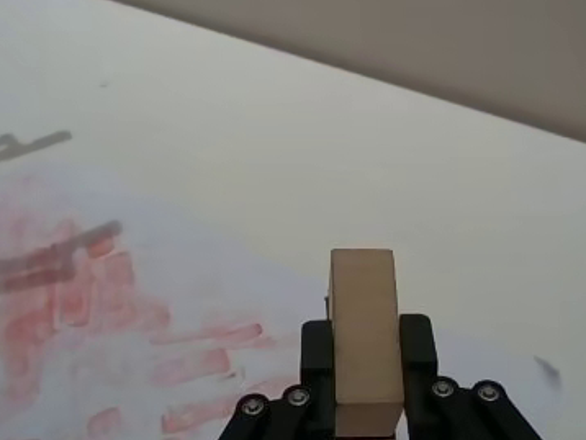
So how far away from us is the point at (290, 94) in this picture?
405 millimeters
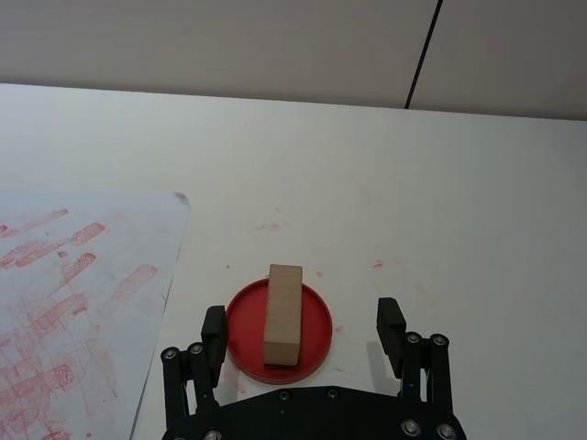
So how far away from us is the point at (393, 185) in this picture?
313 millimeters
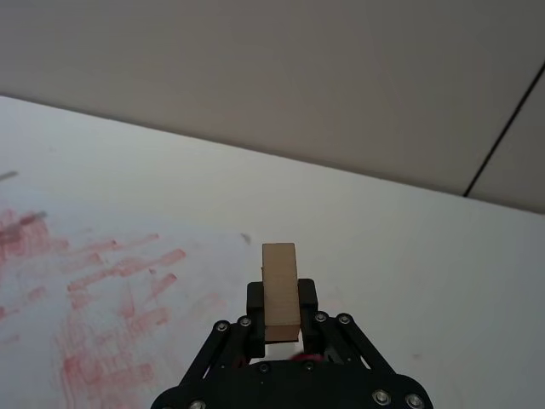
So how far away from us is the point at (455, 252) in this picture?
327 millimeters
